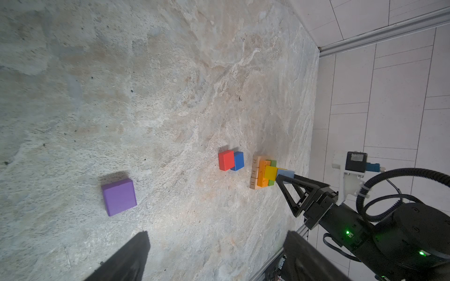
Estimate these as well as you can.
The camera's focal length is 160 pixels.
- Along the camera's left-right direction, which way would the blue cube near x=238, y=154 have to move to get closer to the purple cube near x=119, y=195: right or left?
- left
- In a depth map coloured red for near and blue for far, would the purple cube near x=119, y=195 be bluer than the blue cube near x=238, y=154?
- no
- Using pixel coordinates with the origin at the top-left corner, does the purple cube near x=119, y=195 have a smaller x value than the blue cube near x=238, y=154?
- yes
